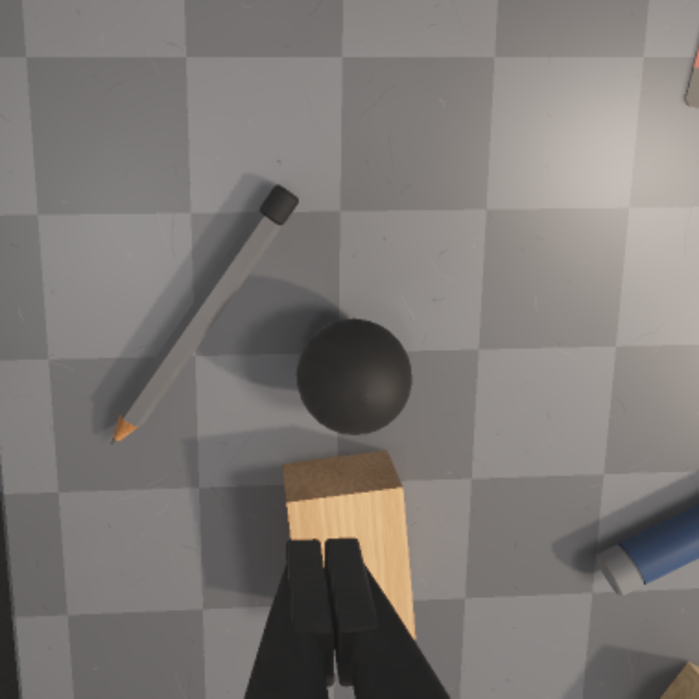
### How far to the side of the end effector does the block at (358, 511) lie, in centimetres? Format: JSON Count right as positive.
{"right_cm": 2.2}

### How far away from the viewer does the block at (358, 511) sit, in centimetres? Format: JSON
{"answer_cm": 25.0}

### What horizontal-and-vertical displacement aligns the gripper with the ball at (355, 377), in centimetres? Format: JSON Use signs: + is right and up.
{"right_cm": 1.8, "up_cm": 0.4}

